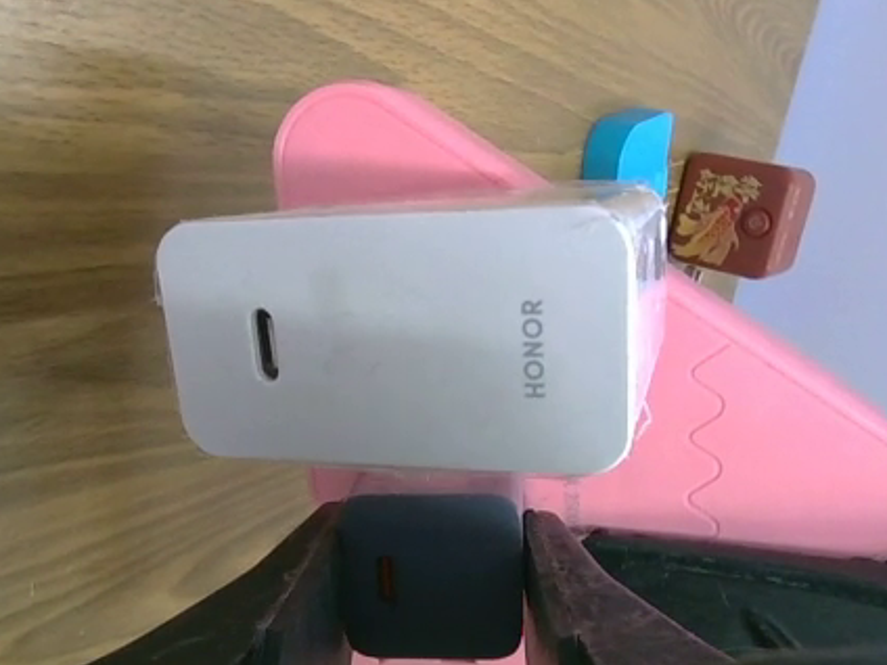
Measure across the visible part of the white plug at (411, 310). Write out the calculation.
True size ≈ 3.0 cm
Edge pixels: (411, 205), (411, 467)
Apparent size = 467 − 205 = 262 px
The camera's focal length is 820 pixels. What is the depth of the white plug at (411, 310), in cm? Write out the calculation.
Distance from the camera = focal length × true size / apparent size = 820 × 3.0 / 262 = 9.4 cm
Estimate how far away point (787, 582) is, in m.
0.141
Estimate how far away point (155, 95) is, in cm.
16.1
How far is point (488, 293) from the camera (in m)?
0.085
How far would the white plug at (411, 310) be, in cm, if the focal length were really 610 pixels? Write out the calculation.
Distance from the camera = focal length × true size / apparent size = 610 × 3.0 / 262 = 7.0 cm
